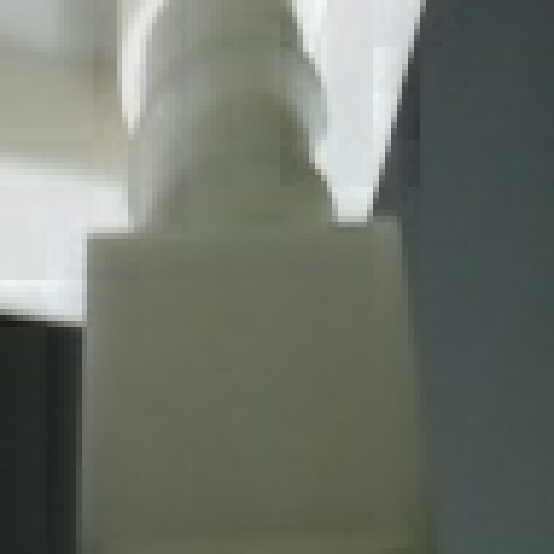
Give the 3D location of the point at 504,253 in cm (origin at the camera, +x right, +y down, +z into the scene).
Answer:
(6.5, -0.4, 27.3)

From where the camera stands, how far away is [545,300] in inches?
11.11

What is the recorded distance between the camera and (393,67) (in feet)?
0.668

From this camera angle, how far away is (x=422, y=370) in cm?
28.6

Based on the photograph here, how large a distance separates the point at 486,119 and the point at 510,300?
4.1cm

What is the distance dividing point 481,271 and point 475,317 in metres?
0.010

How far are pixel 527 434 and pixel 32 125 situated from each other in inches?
6.86

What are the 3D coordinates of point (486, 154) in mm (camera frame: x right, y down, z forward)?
(57, -19, 258)

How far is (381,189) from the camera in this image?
25.8cm

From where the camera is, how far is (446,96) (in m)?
0.248

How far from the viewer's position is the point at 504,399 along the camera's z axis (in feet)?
0.973

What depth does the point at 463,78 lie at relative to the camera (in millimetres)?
247

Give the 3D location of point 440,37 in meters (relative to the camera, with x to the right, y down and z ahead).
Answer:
(0.042, -0.035, 0.241)

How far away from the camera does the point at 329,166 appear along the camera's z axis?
0.696 feet

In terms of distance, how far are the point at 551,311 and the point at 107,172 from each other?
0.473 feet

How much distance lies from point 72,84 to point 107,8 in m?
0.014

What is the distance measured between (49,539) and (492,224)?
147 mm

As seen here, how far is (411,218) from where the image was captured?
263 mm
